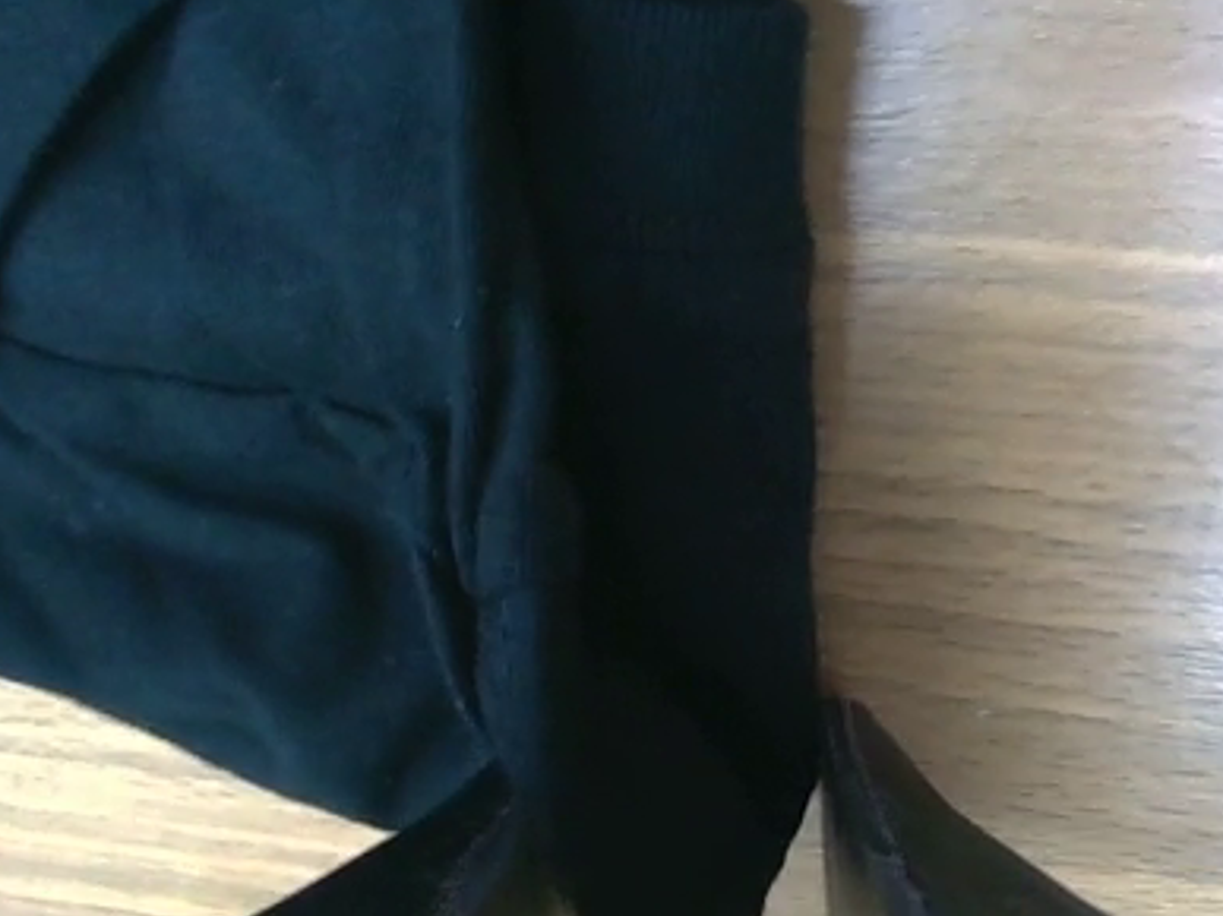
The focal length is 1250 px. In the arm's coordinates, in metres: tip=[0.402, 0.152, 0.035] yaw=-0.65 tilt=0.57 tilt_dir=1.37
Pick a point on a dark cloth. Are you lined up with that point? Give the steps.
Dark cloth: at (270, 216)
Going straight down, the gripper lands at: (705, 732)
Gap right in the picture ≈ -0.051 m
Gap up in the picture ≈ 0.059 m
Picture right, in the arm's axes = (cos(yaw), sin(yaw)) = (cos(-0.65), sin(-0.65)) = (0.796, -0.605)
Picture up, in the arm's axes = (-sin(yaw), cos(yaw)) = (0.605, 0.796)
Move = gap right × picture right + gap up × picture up = -0.051 × (0.796, -0.605) + 0.059 × (0.605, 0.796) = (-0.005, 0.078) m
New position = tip + move = (0.402, 0.152) + (-0.005, 0.078) = (0.397, 0.230) m
Length of the move = √((-0.005)² + 0.078²) = 0.078 m
Lined up (within 0.02 m)? 0.078 ≥ 0.02, so no
